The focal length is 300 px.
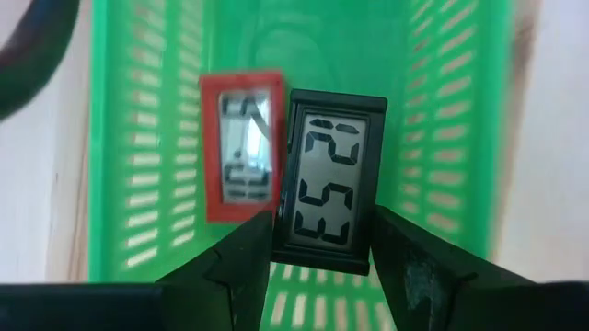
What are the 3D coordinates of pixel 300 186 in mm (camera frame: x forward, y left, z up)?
(107, -1, -6)

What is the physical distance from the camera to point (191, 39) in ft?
0.42

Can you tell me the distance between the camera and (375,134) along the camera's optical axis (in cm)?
10.7

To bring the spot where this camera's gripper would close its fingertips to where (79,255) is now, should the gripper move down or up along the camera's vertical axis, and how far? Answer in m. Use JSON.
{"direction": "down", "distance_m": 0.026}

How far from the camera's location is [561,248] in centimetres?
12.9

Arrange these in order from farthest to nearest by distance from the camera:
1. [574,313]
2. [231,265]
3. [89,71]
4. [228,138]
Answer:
[89,71], [228,138], [231,265], [574,313]

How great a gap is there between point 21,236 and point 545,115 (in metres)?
0.26

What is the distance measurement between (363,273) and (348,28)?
0.336 ft

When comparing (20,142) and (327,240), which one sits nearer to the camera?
(327,240)

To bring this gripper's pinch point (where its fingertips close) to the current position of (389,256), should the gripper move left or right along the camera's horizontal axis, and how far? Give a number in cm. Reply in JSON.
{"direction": "right", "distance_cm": 1.7}

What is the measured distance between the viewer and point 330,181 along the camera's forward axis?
4.17 inches

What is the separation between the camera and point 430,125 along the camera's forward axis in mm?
131

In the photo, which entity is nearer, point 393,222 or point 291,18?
point 393,222

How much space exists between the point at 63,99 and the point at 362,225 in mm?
158

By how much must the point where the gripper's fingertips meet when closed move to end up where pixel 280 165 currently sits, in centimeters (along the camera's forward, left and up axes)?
(1.2, 1.7, 2.0)

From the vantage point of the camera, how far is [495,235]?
0.13 meters

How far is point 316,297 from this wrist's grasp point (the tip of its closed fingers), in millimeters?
50

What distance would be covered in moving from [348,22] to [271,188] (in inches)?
3.18

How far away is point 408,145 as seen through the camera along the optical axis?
0.13m

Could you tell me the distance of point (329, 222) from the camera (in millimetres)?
104

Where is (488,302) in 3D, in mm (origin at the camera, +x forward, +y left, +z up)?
(50, -33, -23)

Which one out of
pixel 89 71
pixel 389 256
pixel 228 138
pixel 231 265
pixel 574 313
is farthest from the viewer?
pixel 89 71

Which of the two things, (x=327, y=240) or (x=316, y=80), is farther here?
(x=316, y=80)

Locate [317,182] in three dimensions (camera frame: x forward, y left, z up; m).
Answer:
(0.106, -0.007, -0.005)

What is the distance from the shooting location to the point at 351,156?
0.11 m

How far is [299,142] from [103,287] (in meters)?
0.08
